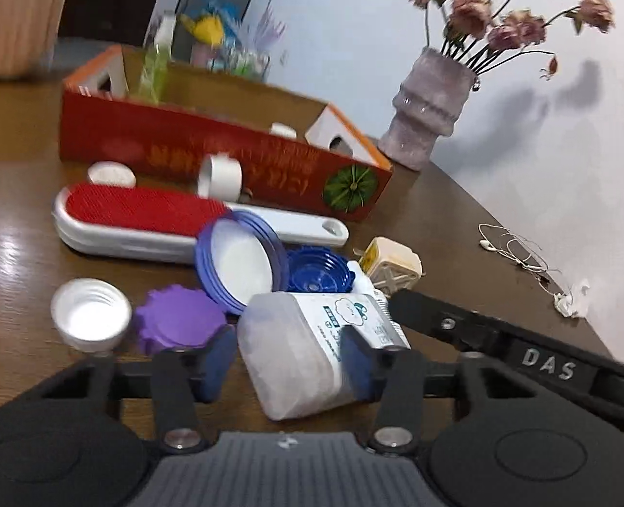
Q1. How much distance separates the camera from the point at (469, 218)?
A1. 627 mm

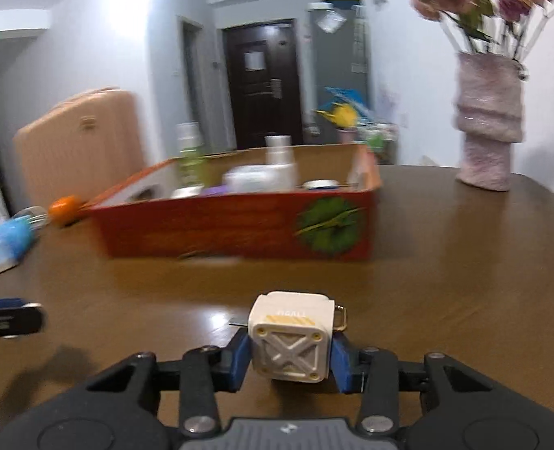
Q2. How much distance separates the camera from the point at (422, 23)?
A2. 1093 mm

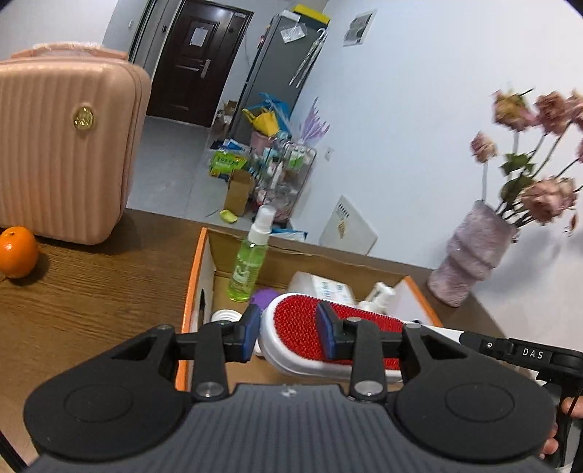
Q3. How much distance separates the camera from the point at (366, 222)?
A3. 1255 mm

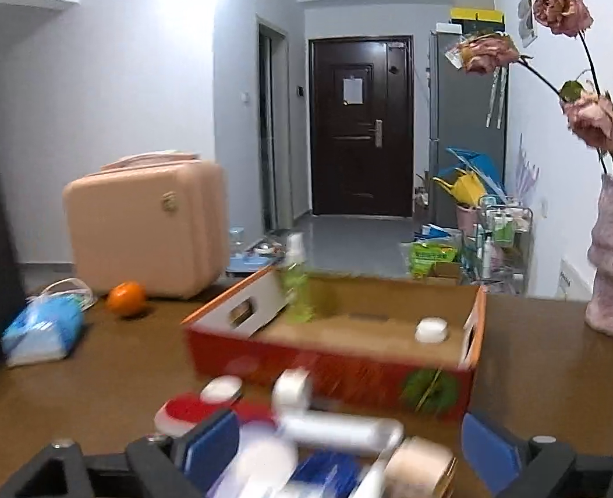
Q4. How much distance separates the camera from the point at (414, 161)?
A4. 4711 mm

